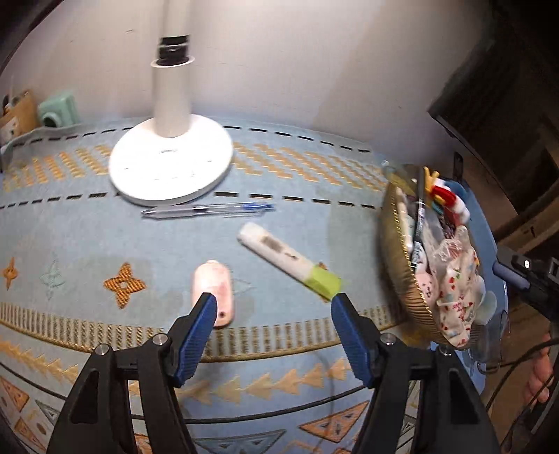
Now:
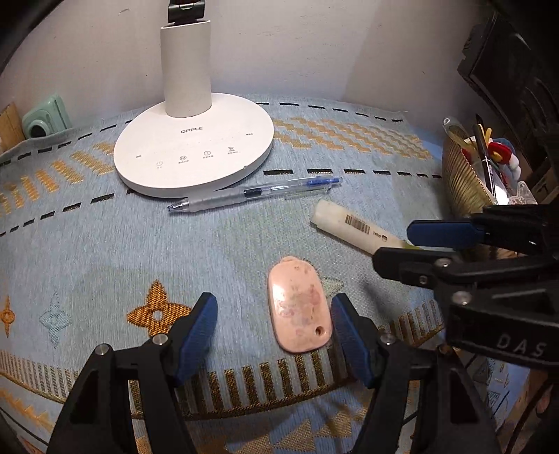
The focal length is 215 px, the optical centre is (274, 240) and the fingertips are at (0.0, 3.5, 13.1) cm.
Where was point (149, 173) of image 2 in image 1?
[132, 184]
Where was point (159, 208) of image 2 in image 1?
[136, 211]
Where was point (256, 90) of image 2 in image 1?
[234, 112]
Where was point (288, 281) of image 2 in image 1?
[206, 276]
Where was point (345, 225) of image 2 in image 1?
[261, 244]
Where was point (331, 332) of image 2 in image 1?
[231, 317]
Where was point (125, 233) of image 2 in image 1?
[110, 225]
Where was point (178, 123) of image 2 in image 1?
[160, 143]
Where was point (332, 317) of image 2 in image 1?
[234, 307]
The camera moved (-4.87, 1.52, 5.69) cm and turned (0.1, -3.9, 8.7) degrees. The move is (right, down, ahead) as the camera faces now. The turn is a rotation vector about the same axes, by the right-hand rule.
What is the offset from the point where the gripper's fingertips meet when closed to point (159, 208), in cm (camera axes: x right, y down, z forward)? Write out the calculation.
Match in image 1: (136, 211)
Lens distortion: large, but it has little effect on this depth
With the camera's turn undone = (136, 211) rotated by (-0.1, 3.9, -8.7) degrees = (153, 232)
Disparity in y = 232 - 208 = 24 px
Pixels from centre = 232 - 240 = -8 px
Depth = (focal length * move down - pixels from centre * move ahead) / disparity = (215 * 1.52 - (-8) * 5.69) / 24 = (326.8 - (-45.52)) / 24 = 372.32 / 24 = 15.5 cm
Right of the camera: about -9.2 cm
Down from the camera: about -2.6 cm
From the fingertips = (right, down, depth) - fingertips = (-9.2, -2.6, 15.5) - (0.0, 3.5, 13.1) = (-9.2, -6.1, 2.4) cm
Would closing now pinch that exact spot? no
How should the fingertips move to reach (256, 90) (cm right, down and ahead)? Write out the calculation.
Match in image 1: (234, 112)
Lens distortion: too large to triangulate
Depth: about 23.6 cm
Right of the camera: about -2.3 cm
Down from the camera: about -20.2 cm
From the fingertips = (right, down, depth) - fingertips = (-2.3, -20.2, 23.6) - (0.0, 3.5, 13.1) = (-2.3, -23.7, 10.5) cm
Would closing now pinch that exact spot? no
